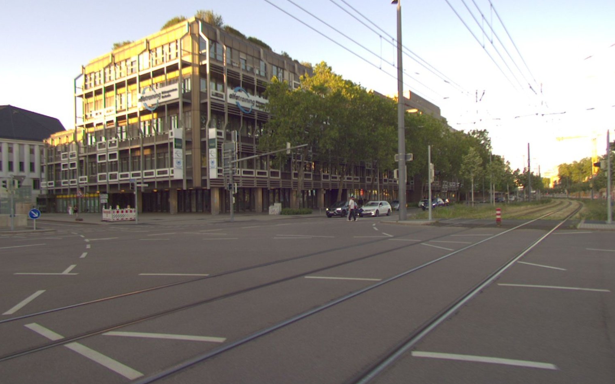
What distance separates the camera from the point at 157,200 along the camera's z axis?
2282 inches

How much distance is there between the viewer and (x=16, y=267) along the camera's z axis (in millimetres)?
9764

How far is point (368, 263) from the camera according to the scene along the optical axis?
9.54 metres

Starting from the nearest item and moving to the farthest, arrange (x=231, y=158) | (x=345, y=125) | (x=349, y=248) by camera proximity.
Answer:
(x=349, y=248)
(x=231, y=158)
(x=345, y=125)

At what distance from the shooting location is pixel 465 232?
18017 mm

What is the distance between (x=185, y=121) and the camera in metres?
43.8

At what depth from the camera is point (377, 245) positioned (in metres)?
13.4

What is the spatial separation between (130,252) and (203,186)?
102ft

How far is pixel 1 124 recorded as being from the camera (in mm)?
72503

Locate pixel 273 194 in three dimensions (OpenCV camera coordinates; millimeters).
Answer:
(-4860, 394, 58420)

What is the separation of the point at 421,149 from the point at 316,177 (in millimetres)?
16326

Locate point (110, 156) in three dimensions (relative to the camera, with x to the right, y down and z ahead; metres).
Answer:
(-25.58, -4.53, 51.81)

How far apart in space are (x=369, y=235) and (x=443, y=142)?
219ft

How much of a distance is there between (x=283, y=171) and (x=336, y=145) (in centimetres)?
980

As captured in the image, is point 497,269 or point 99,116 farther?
point 99,116

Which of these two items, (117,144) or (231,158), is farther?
(117,144)

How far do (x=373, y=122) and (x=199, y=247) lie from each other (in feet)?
161

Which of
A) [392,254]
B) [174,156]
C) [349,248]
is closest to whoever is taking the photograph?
[392,254]

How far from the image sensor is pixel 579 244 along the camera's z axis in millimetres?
13230

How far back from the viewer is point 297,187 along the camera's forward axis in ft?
185

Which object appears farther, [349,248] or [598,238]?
[598,238]

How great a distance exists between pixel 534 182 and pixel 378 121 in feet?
135

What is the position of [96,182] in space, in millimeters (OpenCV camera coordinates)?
(-27487, -1187, 51938)
